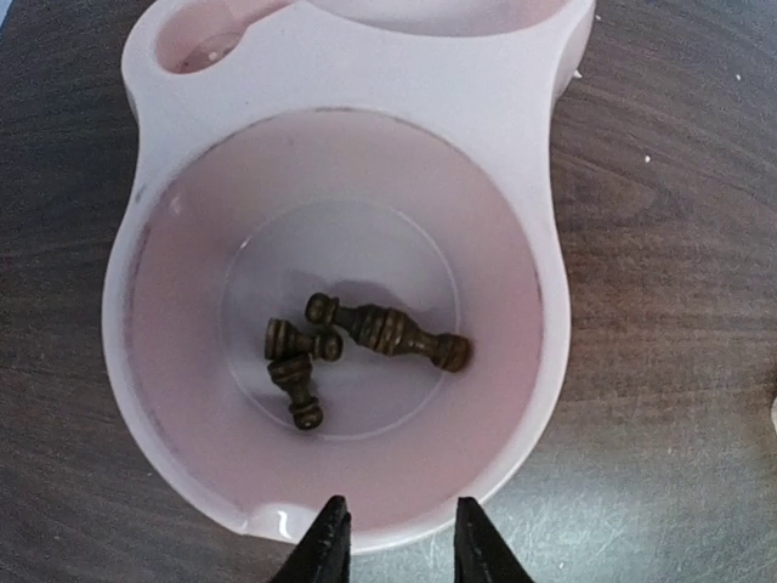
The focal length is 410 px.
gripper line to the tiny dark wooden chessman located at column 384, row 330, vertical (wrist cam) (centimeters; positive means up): 2.2
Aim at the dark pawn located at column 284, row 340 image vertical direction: up
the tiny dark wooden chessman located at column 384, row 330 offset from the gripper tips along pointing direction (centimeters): 5.8
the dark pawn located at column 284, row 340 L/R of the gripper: left
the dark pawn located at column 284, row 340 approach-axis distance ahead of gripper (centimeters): 5.6
